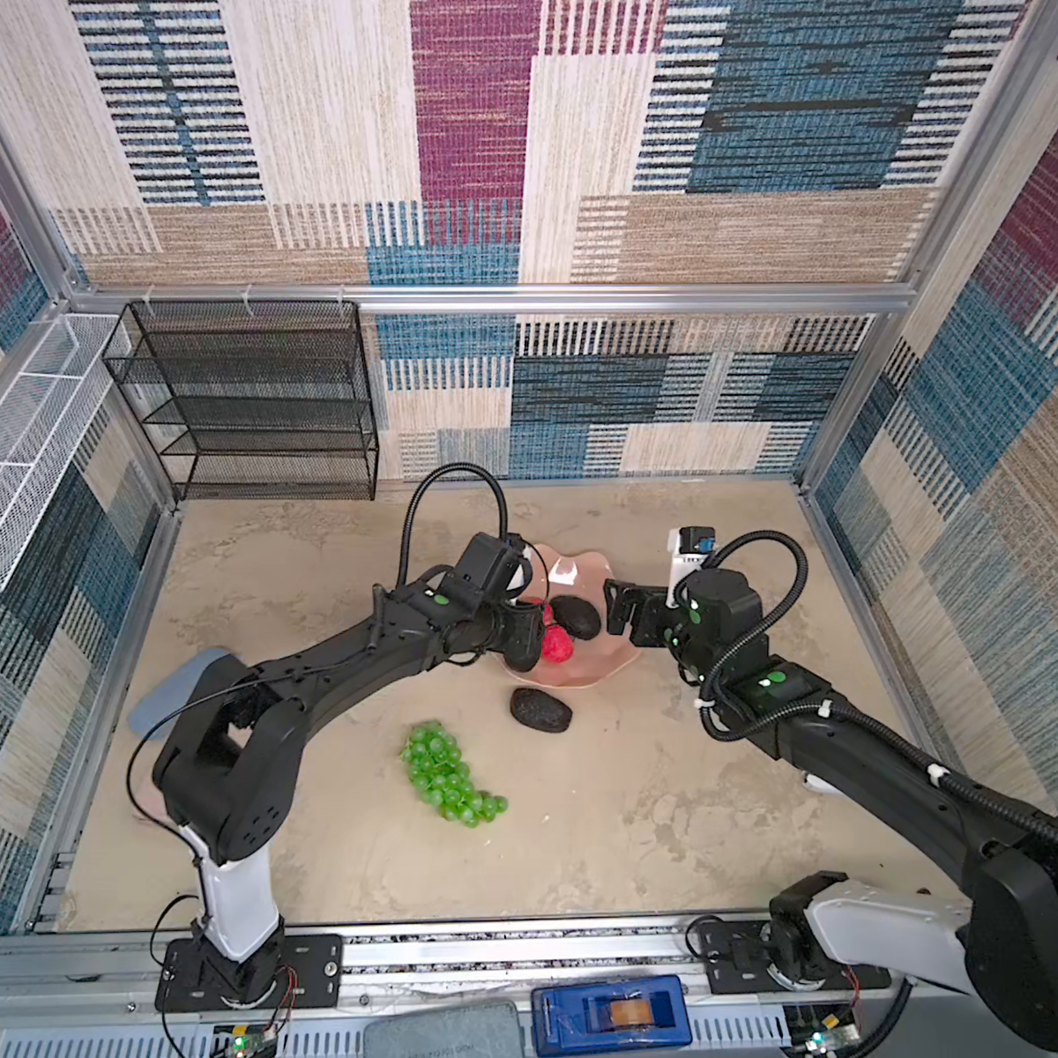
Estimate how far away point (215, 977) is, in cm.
69.2
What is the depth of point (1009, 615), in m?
0.82
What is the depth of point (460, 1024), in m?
0.69
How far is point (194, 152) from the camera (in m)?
0.82
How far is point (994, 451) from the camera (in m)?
0.84
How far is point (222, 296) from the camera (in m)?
0.96
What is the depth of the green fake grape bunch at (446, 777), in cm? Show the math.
Actual span ≈ 14.3 cm
Edge pixels: (410, 732), (482, 822)
Span in the image = sqrt((482 - 410)^2 + (822 - 732)^2) = 115 px
Focal length ≈ 670 px
Distance = focal length * actual span / span in the image = 670 * 14.3 / 115 = 83.3 cm
